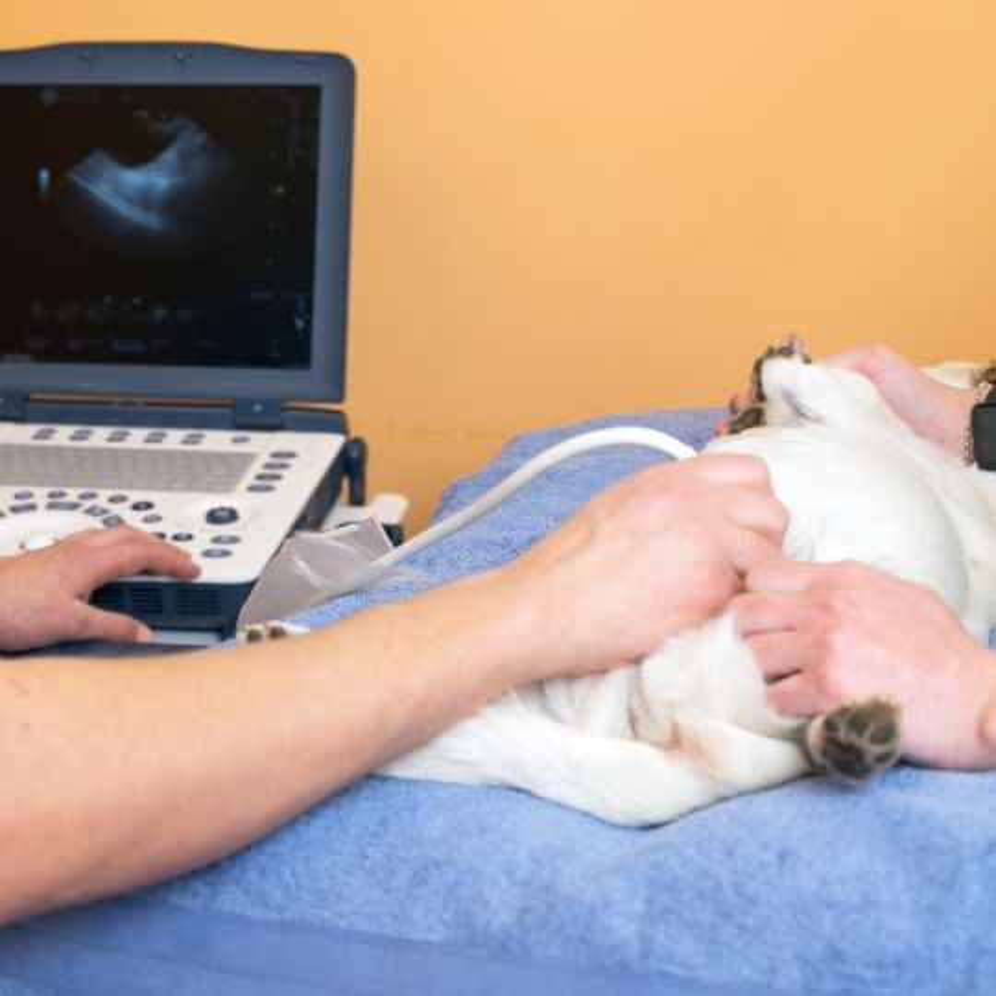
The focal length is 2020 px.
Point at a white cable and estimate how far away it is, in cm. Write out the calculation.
Location: (524, 478)
Edge pixels: (336, 592), (657, 430)
Size in pixels = √((657 − 336)² + (592 − 430)²) = 360 px
Real size ≈ 19.0 cm
Depth = focal length × real size / size in pixels = 2020 × 19.0 / 360 = 106.6 cm
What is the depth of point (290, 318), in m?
1.395
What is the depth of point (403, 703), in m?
0.839
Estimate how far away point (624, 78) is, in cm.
159.0
